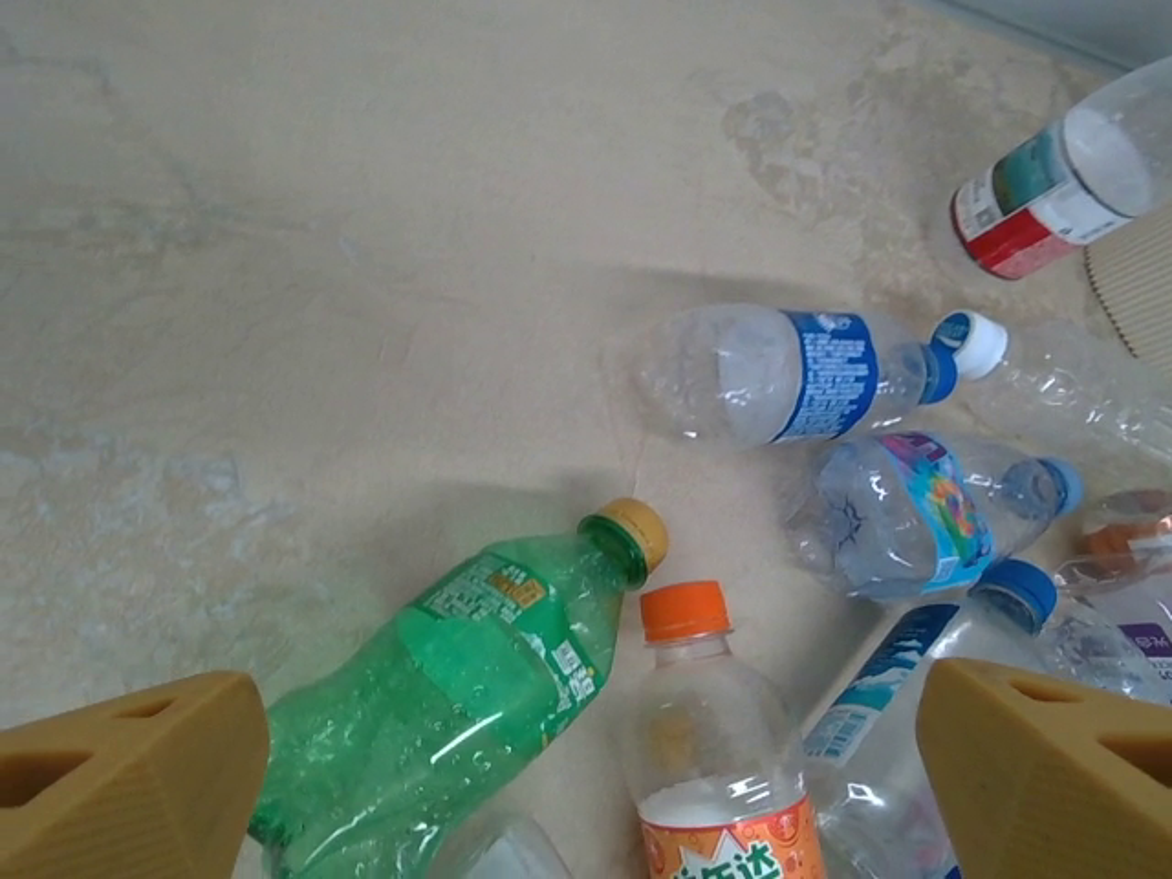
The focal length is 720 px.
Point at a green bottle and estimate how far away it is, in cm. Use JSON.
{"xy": [392, 746], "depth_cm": 18.9}
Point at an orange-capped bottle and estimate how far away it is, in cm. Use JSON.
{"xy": [715, 759], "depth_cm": 22.7}
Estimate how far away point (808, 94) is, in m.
0.42
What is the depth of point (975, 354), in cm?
34.3
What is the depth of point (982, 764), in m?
0.08
